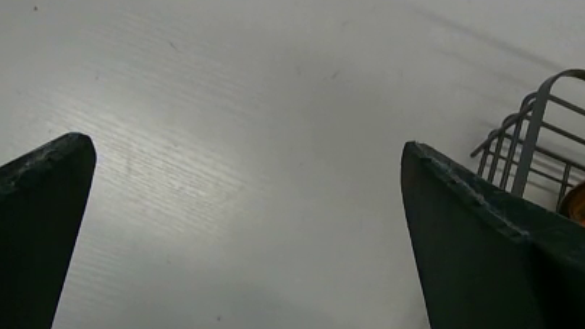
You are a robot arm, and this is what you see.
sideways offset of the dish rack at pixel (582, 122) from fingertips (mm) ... 245 to the right
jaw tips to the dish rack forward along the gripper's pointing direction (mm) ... 172
